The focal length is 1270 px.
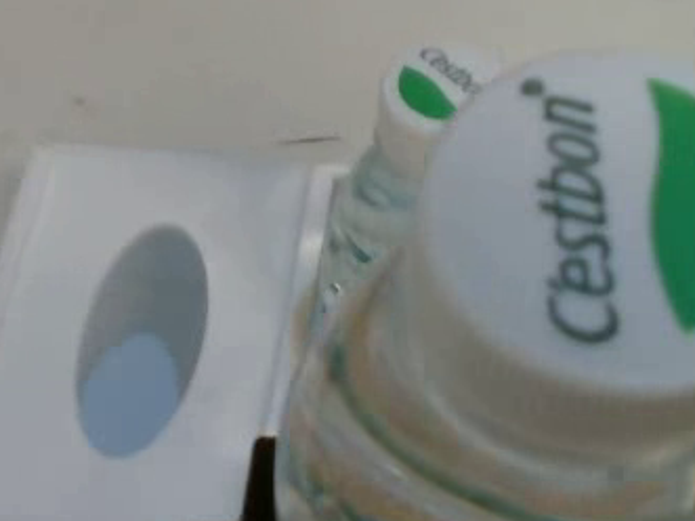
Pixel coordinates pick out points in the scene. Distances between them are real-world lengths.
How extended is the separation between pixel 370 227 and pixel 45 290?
0.132 meters

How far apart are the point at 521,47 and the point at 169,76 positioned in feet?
0.519

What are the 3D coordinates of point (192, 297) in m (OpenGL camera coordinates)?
(-0.054, -0.013, -0.438)

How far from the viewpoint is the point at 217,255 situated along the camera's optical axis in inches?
16.49

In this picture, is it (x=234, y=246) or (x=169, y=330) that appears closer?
(x=234, y=246)

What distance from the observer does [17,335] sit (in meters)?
0.401

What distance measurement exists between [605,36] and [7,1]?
279mm

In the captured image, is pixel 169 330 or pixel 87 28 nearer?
pixel 169 330

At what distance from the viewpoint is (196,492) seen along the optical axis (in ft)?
1.215

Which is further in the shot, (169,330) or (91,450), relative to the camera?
(169,330)

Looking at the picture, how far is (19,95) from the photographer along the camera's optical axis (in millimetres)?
568

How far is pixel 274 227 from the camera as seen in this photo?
1.390 ft

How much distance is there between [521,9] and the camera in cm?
59.2

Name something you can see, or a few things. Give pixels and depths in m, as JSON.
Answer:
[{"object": "oval cut-out", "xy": [139, 339], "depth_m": 0.487}]

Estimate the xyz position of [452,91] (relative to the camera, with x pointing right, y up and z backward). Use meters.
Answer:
(0.024, 0.039, -0.301)

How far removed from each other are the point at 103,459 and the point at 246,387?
0.049 m

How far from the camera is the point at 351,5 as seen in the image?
59.6 cm

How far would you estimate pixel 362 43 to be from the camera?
1.911 feet
